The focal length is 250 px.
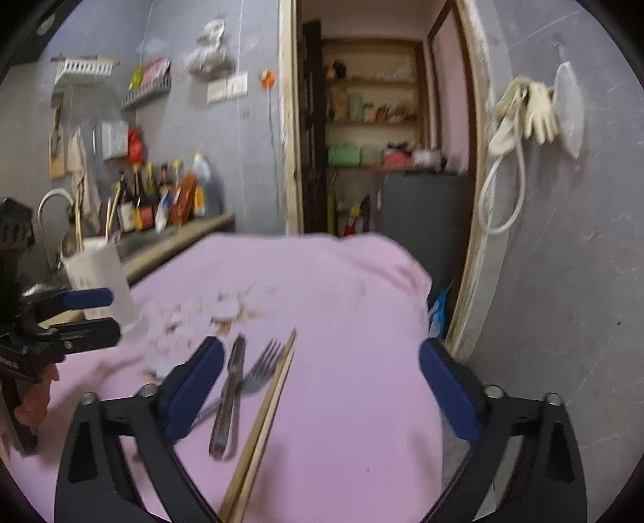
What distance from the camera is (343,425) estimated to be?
16.1 cm

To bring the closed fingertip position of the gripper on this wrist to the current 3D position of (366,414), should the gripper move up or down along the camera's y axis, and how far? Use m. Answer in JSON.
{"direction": "down", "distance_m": 0.078}

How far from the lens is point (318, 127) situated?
4.714ft

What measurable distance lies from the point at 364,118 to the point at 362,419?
6.931 ft

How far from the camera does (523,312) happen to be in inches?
23.98

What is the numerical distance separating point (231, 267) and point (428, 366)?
40.0cm

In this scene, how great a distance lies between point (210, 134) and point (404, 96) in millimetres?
1715

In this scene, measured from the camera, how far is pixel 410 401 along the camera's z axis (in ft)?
0.568

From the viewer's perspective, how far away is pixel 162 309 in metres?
0.314

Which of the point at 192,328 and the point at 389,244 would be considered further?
the point at 389,244

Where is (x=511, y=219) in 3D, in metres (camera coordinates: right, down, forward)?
(0.640, -0.163, 0.632)

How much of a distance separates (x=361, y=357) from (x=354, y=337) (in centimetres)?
3.0

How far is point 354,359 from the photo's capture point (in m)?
0.226

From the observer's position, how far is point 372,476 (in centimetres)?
11.9

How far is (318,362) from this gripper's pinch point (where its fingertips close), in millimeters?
111

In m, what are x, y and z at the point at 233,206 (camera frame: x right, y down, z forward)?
(-0.327, -0.238, 0.884)

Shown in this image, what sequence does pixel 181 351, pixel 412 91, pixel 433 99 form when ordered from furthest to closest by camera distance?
pixel 412 91 > pixel 433 99 > pixel 181 351

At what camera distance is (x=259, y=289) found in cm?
36.0

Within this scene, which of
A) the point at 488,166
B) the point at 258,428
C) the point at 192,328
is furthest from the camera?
the point at 488,166

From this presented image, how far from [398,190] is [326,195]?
59.0 cm

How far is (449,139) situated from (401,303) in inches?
63.48

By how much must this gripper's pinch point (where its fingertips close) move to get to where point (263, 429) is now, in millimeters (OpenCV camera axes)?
(-44, 87, 29)

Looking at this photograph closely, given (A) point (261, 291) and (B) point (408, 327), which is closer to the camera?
(B) point (408, 327)

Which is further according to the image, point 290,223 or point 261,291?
point 290,223

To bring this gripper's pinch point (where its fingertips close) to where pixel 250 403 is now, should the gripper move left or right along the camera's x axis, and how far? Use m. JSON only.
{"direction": "left", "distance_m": 0.060}

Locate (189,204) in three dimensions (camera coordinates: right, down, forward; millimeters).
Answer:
(-466, -231, 780)

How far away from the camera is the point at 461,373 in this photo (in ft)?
0.240
